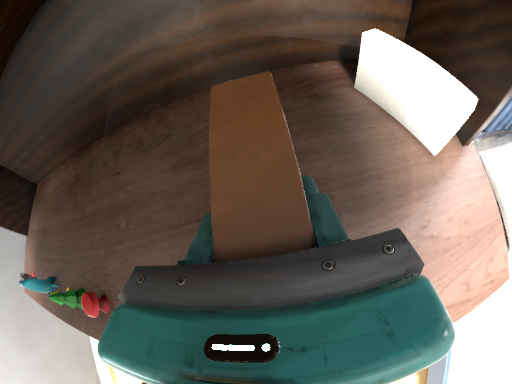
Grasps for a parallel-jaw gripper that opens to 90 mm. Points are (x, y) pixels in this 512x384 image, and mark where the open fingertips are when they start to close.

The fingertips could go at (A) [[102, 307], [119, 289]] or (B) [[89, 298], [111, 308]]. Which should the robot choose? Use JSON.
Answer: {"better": "B", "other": "finger_hits_object"}

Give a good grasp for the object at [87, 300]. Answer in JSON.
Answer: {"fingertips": [[91, 281], [110, 327]]}

